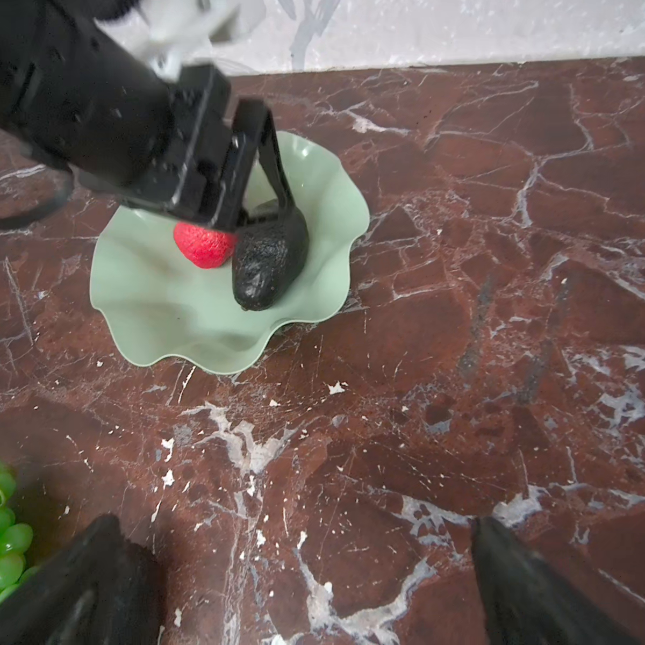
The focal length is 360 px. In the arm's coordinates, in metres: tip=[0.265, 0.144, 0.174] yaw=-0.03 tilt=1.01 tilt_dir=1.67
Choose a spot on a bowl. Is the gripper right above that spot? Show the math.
Bowl: pixel (165, 303)
Spot straight below the gripper: (341, 543)
Gap right in the image ≈ -0.143 m
Gap up in the image ≈ 0.181 m
Image right, in the arm's axes = (cos(yaw), sin(yaw)) = (cos(-0.03), sin(-0.03)) = (1.000, -0.030)
Image up, in the arm's axes = (-sin(yaw), cos(yaw)) = (0.030, 1.000)
Move = gap right * image right + gap up * image up = -0.143 * (1.000, -0.030) + 0.181 * (0.030, 1.000) = (-0.138, 0.185) m
Goal = tip + move = (0.265, 0.144) + (-0.138, 0.185) = (0.127, 0.329) m
Length of the move = sqrt((-0.138)^2 + 0.185^2) = 0.231 m
Lined up (within 0.02 m)? 0.231 >= 0.02, so no
